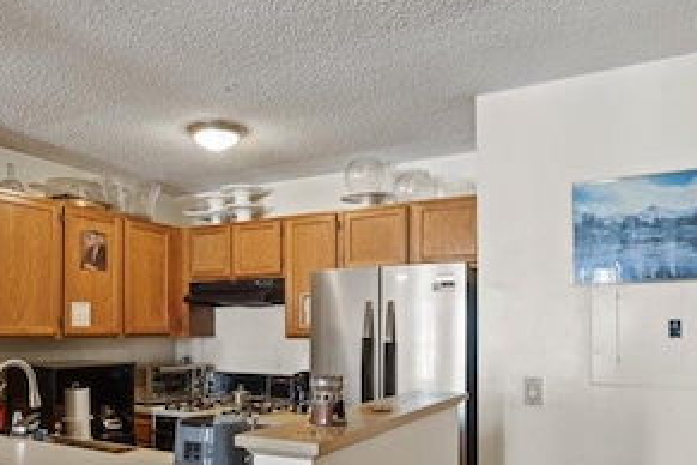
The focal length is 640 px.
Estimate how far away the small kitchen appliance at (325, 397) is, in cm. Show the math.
Edge pixels: (327, 374), (327, 426)
Real span ≈ 11.8 cm
Span in pixels = 426 − 374 = 52 px
Depth = focal length × real span / span in pixels = 640 × 11.8 / 52 = 145.2 cm
